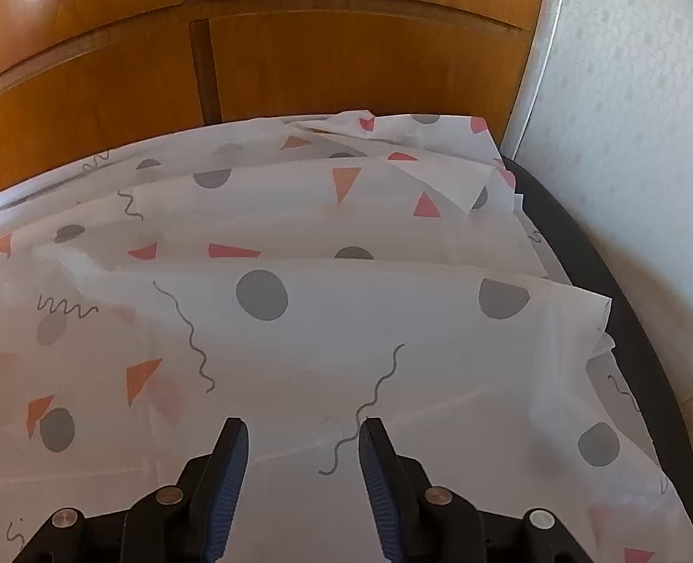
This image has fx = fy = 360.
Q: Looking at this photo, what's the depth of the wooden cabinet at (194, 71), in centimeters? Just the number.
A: 29.2
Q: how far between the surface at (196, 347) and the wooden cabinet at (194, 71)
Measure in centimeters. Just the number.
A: 27.5
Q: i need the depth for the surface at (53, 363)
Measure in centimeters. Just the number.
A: 18.4
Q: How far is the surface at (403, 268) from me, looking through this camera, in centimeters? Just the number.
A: 19.7
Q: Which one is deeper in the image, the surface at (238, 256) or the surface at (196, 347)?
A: surface at (238, 256)
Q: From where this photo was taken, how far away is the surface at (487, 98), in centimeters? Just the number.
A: 40.8
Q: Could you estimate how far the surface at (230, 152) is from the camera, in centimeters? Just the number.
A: 33.4
